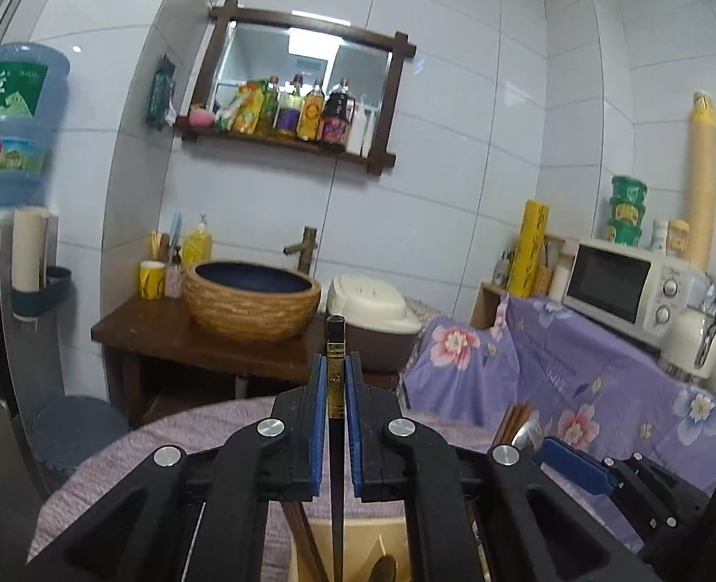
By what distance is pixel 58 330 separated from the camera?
2.124ft

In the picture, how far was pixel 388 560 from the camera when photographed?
0.588 ft

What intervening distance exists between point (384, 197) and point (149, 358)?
0.923 meters

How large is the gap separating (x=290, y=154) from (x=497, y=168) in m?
0.819

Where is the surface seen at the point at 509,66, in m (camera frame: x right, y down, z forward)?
(0.681, -0.962, 1.109)

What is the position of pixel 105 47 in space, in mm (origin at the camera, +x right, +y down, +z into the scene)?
(-631, -614, 488)

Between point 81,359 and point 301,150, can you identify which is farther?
point 301,150

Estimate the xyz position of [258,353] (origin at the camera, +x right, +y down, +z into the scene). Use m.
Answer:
(-0.232, 0.148, 0.756)

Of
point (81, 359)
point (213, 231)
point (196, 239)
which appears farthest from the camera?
point (213, 231)

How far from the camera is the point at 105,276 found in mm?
680

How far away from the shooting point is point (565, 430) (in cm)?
71.4

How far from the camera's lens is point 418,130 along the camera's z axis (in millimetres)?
1117

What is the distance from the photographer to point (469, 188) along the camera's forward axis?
121.5 cm

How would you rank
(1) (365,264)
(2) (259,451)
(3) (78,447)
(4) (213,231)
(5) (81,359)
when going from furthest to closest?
(1) (365,264)
(4) (213,231)
(5) (81,359)
(3) (78,447)
(2) (259,451)

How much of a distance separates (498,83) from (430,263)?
0.836m

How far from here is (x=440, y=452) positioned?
0.233 feet

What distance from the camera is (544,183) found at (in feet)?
4.037

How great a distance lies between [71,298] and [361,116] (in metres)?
1.035

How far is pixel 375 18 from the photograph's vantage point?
96.2 centimetres

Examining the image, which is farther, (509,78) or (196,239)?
(509,78)

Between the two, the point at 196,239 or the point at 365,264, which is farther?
the point at 365,264

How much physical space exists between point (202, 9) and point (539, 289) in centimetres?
156.2

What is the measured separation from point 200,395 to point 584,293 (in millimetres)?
1266
